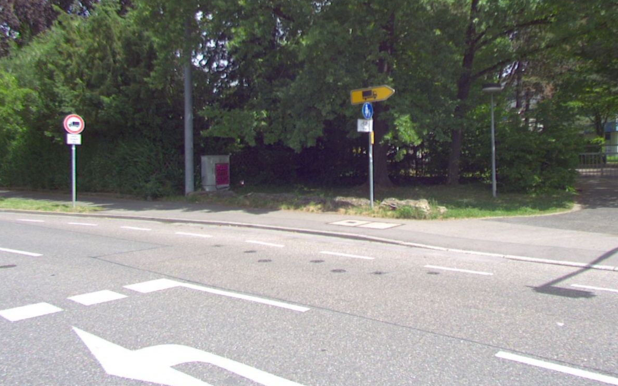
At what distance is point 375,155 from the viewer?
19.2 meters

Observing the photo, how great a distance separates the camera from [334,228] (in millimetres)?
11179

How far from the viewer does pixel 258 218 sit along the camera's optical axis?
13244 millimetres

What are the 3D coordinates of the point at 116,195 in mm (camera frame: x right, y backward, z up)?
(-7248, -20006, -92)

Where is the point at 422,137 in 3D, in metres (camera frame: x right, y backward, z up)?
(3.46, -15.70, 1.65)

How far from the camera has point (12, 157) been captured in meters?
25.8

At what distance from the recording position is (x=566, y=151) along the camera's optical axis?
16.7 m

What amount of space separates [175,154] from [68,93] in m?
4.36

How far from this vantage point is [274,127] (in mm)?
20415

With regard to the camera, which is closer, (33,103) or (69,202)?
(69,202)

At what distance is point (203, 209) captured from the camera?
1573cm

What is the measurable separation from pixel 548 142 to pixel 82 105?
637 inches

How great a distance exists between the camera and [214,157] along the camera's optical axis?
19701 millimetres

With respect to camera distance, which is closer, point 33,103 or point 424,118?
point 424,118

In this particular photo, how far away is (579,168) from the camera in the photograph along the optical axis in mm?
17980

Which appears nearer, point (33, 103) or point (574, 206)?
point (574, 206)

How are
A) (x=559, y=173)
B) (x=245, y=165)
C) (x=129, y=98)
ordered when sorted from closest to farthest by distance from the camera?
(x=559, y=173) < (x=129, y=98) < (x=245, y=165)

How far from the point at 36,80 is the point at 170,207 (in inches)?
386

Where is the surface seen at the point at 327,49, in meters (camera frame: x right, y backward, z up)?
(0.51, -13.81, 3.75)

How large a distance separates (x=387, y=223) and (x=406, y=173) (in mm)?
10505

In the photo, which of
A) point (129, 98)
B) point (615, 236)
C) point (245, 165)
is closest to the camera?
point (615, 236)

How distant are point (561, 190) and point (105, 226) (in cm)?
1421

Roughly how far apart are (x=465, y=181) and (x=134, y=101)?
13.3 m
